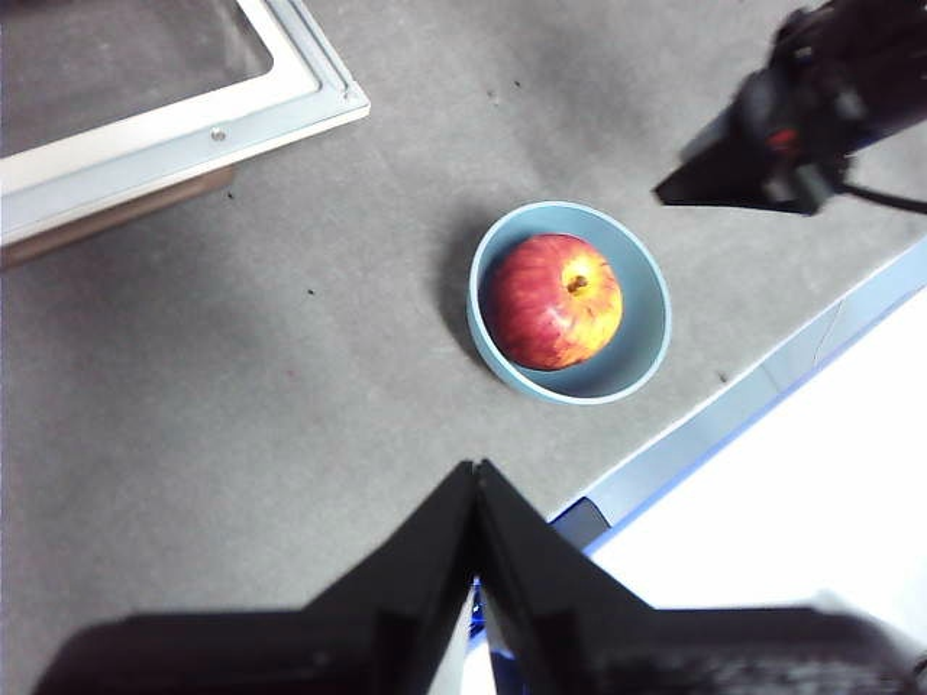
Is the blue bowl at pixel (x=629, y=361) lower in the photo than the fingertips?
No.
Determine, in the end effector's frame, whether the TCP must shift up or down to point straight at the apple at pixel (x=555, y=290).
In gripper coordinates, pointing straight at the apple at pixel (x=555, y=290) requires the gripper to move down.
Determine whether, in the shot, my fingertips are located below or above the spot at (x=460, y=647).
In the shot, the fingertips are above the spot at (x=460, y=647).
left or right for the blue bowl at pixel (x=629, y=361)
Going by the photo, right.
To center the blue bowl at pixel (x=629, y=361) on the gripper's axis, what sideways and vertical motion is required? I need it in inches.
You'd move 3.5 in to the right and 2.7 in down.
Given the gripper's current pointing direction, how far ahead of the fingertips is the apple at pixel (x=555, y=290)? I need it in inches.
I'd say 8.8 in.
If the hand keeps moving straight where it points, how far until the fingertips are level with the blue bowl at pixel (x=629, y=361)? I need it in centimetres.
23.9 cm more.
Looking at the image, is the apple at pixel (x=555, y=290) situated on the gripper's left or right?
Going by the photo, right.
